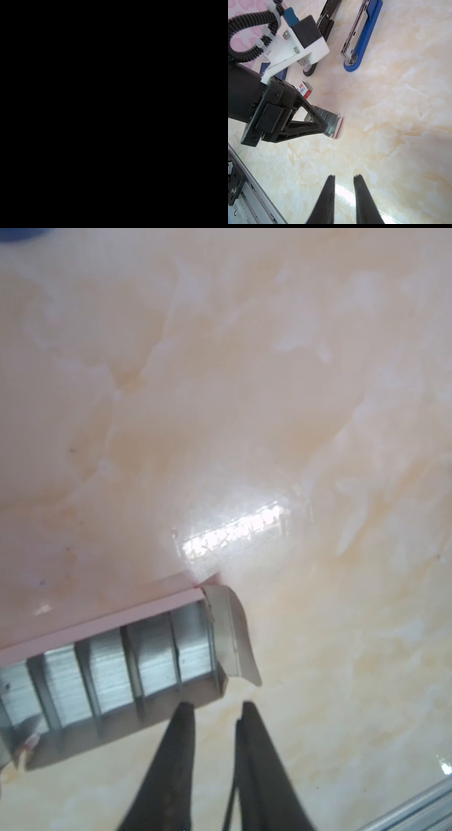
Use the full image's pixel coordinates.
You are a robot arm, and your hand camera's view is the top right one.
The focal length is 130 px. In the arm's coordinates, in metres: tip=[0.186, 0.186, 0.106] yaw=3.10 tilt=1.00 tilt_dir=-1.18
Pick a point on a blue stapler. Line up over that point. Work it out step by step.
Blue stapler: at (368, 27)
Spot straight below the gripper: (384, 175)
Gap right in the image ≈ 0.006 m (measured in the arm's xy plane; from this camera angle, the point appears left of the landing spot)
Gap up in the image ≈ 0.246 m
Image right, in the arm's axes = (cos(yaw), sin(yaw)) = (cos(3.10), sin(3.10)) = (-0.999, 0.042)
Image up, in the arm's axes = (-sin(yaw), cos(yaw)) = (-0.042, -0.999)
Move = gap right × image right + gap up × image up = 0.006 × (-0.999, 0.042) + 0.246 × (-0.042, -0.999) = (-0.016, -0.246) m
New position = tip + move = (0.186, 0.186) + (-0.016, -0.246) = (0.170, -0.060) m
Distance to move = √((-0.016)² + (-0.246)²) = 0.247 m
Already lined up (within 0.02 m)? 0.247 ≥ 0.02, so no
